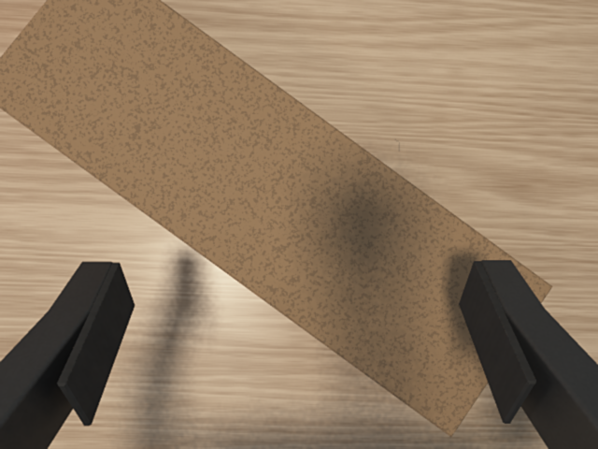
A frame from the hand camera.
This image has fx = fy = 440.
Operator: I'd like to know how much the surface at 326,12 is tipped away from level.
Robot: around 0°
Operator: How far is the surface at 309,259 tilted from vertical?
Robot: around 90°
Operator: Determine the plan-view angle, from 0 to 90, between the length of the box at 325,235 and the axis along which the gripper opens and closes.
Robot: around 36°
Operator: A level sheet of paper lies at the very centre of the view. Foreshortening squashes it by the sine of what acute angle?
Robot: around 86°
